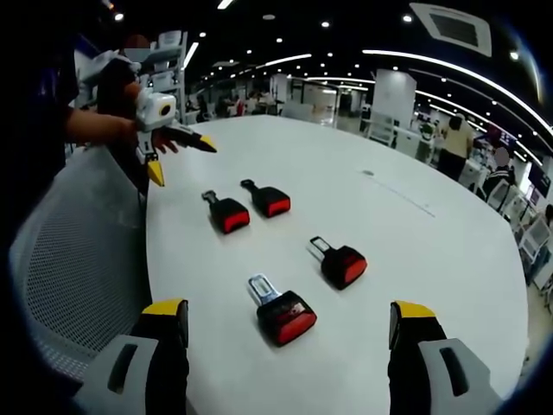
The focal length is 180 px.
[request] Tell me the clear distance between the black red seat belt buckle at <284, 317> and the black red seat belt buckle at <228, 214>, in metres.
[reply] About 0.093 metres
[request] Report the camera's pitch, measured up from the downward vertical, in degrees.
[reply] About 55°
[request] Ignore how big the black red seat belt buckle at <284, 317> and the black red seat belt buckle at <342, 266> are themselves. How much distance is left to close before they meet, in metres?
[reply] About 0.056 metres
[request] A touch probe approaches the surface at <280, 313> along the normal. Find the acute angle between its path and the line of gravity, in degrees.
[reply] About 5°
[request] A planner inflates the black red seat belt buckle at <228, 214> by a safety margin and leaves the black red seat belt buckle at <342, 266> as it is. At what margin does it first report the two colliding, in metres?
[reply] About 0.102 metres
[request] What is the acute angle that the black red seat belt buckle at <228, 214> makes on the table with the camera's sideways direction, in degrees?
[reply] About 47°
